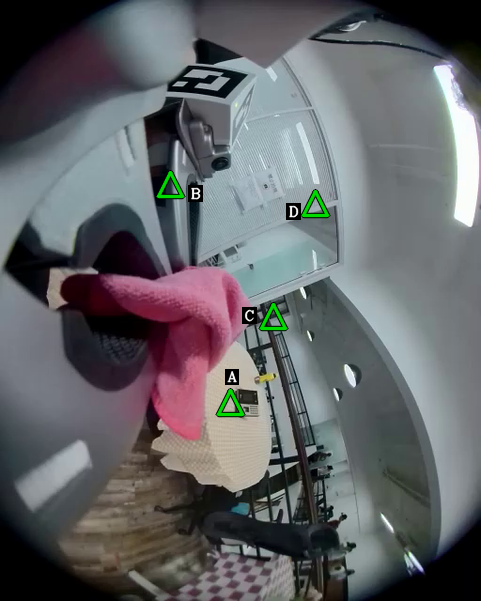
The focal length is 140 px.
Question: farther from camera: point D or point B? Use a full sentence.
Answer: Seen from the camera, of point D and point B the further one is point D.

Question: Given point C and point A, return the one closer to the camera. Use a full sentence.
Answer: Between point C and point A, the one more in the foreground is point A.

